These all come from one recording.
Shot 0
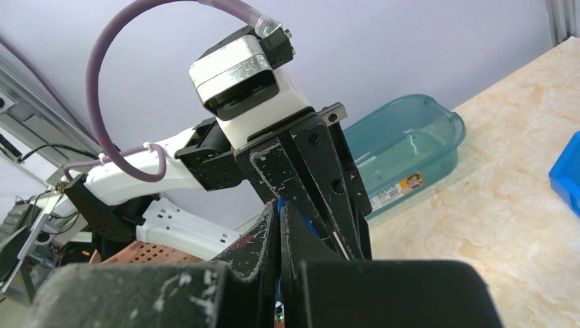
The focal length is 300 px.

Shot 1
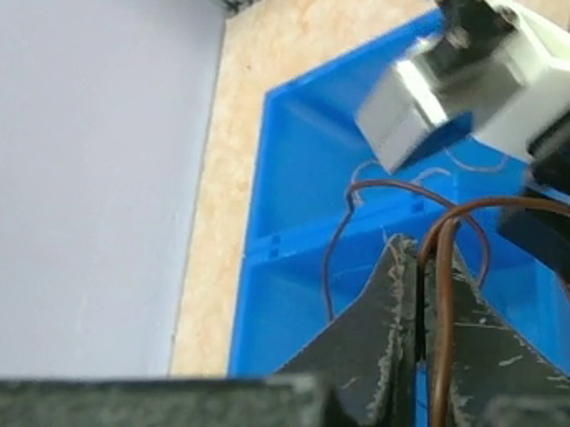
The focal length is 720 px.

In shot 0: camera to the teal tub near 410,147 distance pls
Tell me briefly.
68.5cm.
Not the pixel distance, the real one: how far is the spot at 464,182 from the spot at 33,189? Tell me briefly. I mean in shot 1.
Roughly 50.2cm in a straight line.
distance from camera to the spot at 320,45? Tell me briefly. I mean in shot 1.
Close to 80.6cm.
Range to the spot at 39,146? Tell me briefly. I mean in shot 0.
Its depth is about 62.7cm.
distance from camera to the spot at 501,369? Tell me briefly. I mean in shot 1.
The camera is 7.9cm from the spot at 501,369.
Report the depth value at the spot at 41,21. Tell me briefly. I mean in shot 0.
The depth is 55.1cm.
